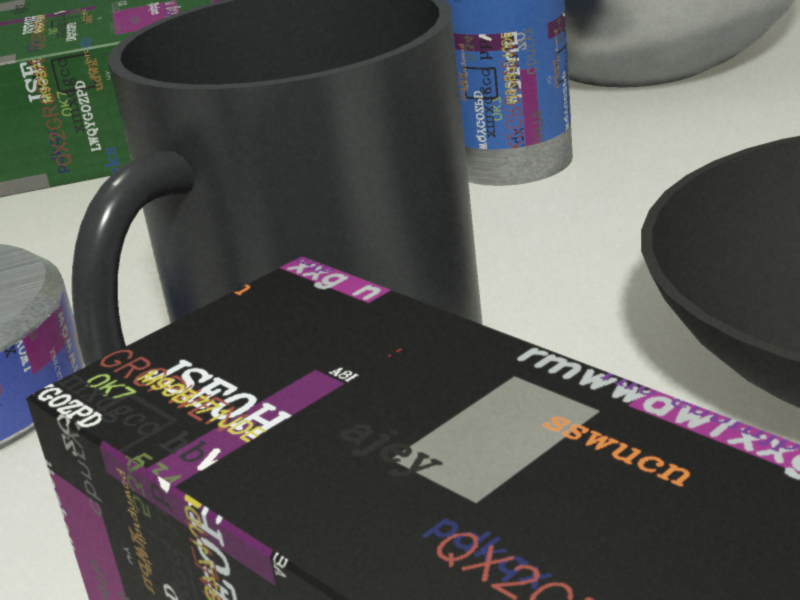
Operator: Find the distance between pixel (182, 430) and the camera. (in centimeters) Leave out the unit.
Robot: 19.7
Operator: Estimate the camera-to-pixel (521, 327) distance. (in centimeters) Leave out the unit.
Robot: 37.1
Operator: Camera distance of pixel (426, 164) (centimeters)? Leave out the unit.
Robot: 28.7
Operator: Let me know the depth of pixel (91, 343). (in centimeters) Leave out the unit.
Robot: 26.6
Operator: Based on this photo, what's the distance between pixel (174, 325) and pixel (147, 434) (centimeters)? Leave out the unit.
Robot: 3.6
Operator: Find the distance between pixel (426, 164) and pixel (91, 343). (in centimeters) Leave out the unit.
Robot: 8.7
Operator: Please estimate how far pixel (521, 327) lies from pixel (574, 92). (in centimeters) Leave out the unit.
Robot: 21.0
